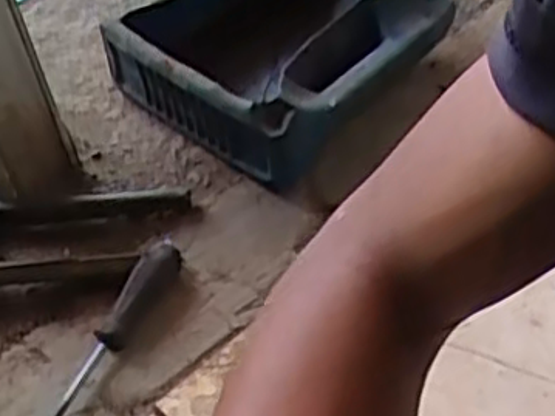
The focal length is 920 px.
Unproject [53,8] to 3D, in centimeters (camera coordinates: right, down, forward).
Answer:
(-23.0, -20.4, 93.4)

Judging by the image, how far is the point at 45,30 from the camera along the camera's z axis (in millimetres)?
931

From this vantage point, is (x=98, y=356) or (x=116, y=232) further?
(x=116, y=232)

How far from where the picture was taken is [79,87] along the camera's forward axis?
884mm

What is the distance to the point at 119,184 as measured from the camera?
809 mm

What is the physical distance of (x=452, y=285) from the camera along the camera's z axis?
1.095 ft

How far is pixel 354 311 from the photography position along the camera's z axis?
0.331 metres

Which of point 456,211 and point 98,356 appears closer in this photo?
point 456,211

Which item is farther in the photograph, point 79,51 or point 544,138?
point 79,51

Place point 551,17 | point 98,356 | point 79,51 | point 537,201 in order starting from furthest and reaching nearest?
point 79,51, point 98,356, point 537,201, point 551,17

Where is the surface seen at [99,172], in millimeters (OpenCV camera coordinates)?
(-159, -32, 817)

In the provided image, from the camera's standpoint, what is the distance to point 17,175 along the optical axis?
78.6 cm

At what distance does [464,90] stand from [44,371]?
491mm

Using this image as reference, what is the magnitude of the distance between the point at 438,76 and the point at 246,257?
0.805 ft

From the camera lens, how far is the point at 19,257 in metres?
0.757

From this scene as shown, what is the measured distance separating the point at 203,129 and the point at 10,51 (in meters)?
0.182

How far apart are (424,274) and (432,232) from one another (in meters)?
0.016

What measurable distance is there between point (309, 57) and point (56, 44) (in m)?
0.303

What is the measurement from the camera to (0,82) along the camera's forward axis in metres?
0.805

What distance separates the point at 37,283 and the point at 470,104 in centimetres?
50.8

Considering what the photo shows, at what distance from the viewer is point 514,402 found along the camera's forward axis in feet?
2.135

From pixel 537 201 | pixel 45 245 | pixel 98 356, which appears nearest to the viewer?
pixel 537 201

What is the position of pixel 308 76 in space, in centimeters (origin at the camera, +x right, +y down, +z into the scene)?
(2.5, -10.8, 75.1)
